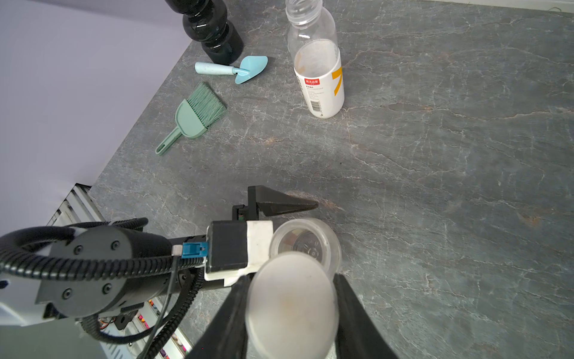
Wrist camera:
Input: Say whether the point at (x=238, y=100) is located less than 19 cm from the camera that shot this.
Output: Nope.
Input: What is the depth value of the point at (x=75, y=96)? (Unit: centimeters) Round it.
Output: 47 cm.
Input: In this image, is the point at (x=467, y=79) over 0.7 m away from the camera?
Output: Nope.
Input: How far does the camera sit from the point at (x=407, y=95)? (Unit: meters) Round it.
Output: 0.34 m.
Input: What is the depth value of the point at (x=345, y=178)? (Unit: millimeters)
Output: 326 mm.
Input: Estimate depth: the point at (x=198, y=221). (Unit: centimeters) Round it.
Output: 39 cm.
